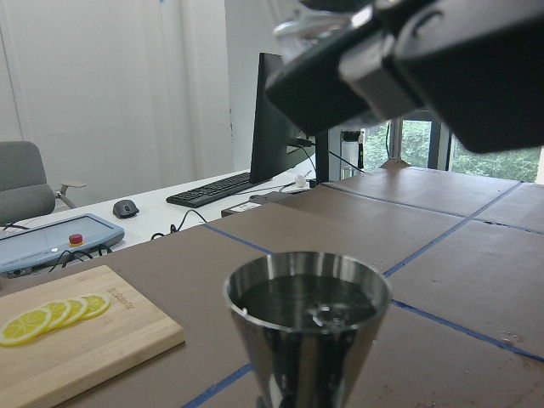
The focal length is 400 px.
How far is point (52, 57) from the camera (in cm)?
225.8
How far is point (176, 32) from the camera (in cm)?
248.2
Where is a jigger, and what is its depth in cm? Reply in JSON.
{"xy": [312, 350], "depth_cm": 17.0}
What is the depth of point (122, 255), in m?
0.694
